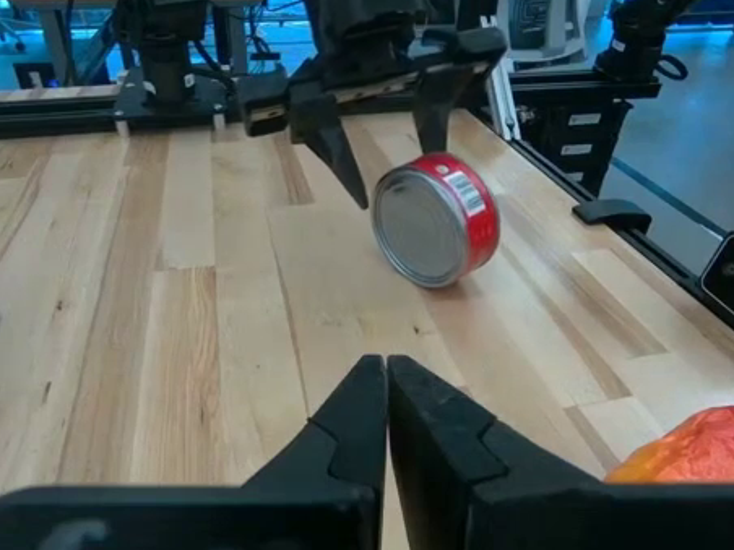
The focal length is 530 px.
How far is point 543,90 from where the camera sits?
2.252ft

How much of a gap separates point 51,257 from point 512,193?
0.387 meters

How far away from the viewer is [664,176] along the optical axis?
7.951 ft

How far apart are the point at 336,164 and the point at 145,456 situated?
0.680ft

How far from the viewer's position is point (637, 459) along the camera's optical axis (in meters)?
0.209

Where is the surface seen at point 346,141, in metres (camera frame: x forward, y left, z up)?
(0.344, 0.014, 0.086)

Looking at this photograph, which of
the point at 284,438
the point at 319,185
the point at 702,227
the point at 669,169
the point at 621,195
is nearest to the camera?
the point at 284,438

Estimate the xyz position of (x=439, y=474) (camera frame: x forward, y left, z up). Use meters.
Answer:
(0.070, -0.010, -0.027)

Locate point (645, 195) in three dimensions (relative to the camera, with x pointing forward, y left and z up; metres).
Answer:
(2.272, -1.170, 0.334)

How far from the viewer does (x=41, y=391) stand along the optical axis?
10.84 inches

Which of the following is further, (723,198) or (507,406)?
(723,198)

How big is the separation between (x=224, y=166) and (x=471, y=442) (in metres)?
0.492

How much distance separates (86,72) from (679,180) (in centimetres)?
257.9

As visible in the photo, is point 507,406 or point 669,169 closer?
point 507,406

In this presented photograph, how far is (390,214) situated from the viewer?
35.6 centimetres

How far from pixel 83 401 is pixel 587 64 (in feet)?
2.484

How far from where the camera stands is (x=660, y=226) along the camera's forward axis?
6.748 ft

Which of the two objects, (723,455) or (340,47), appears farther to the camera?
(340,47)

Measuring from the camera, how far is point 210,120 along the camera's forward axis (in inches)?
23.80

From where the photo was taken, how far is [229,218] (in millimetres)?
434

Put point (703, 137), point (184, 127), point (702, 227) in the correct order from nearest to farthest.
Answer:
1. point (184, 127)
2. point (702, 227)
3. point (703, 137)

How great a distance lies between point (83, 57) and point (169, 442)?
242.7 centimetres

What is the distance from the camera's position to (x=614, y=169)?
2.477 metres
